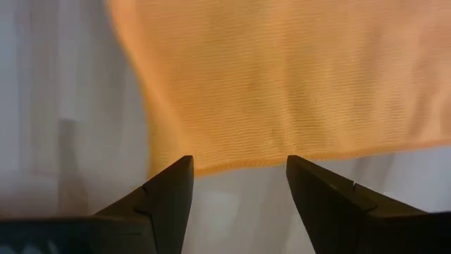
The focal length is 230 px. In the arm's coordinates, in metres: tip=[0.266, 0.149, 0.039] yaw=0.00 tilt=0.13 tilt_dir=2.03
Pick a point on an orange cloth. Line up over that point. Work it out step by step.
Orange cloth: at (311, 78)
Where the gripper would land: (244, 138)
Gap right in the image ≈ 0.041 m
Gap up in the image ≈ 0.039 m
Image right, in the arm's axes = (cos(yaw), sin(yaw)) = (cos(0.00), sin(0.00)) = (1.000, 0.000)
Image up, in the arm's axes = (-sin(yaw), cos(yaw)) = (0.000, 1.000)
Move = gap right × image right + gap up × image up = 0.041 × (1.000, 0.000) + 0.039 × (0.000, 1.000) = (0.041, 0.039) m
Target = tip + move = (0.266, 0.149) + (0.041, 0.039) = (0.307, 0.188) m
Length of the move = √(0.041² + 0.039²) = 0.057 m
Lined up to begin with (within 0.02 m)? 0.057 ≥ 0.02, so no
